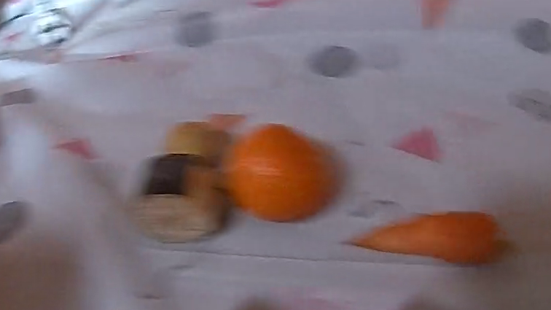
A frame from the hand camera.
Could the gripper sweep through the whole left half of the photo and hit the carrot?
No
Copying the photo's arrangement of the carrot and the orange fruit at pixel 280,176 onto a shelf, which side would the orange fruit at pixel 280,176 occupy, left or right?
Left
In pixel coordinates where y counts downward from the top row, which of the orange fruit at pixel 280,176 or the carrot has the smaller y value?
The orange fruit
If pixels are streamed from the bottom row upward, does the orange fruit at pixel 280,176 arrive after the carrot?
Yes
